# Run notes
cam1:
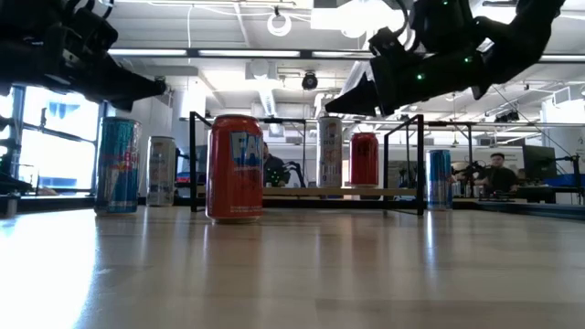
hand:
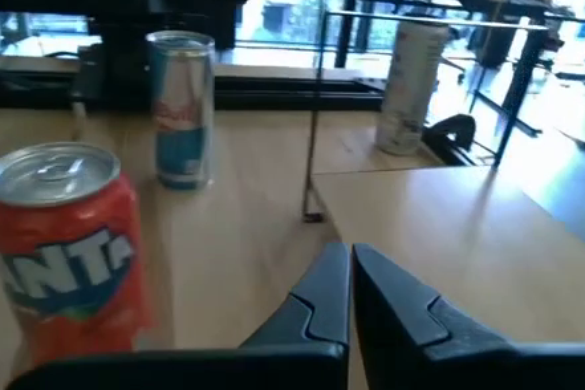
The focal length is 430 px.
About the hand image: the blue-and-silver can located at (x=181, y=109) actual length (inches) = 5.5
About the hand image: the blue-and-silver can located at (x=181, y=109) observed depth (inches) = 14.3
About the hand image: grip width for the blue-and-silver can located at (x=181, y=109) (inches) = 2.0
